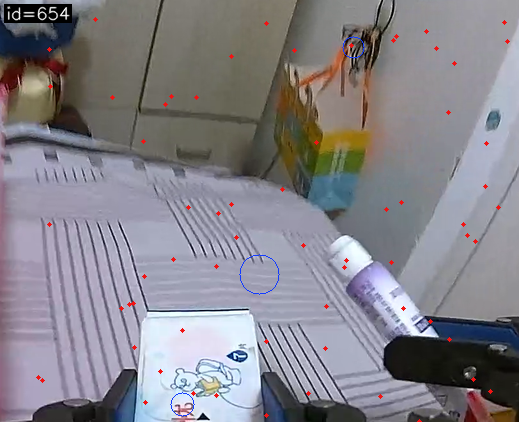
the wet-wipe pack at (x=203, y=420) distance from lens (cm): 13
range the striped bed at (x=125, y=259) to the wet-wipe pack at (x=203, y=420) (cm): 28
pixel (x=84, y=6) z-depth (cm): 73
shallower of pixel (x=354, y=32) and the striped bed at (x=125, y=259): striped bed at (x=125, y=259)
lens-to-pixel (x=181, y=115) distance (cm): 122
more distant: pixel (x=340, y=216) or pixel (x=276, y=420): pixel (x=340, y=216)
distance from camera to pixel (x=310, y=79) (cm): 93
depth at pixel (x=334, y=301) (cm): 45
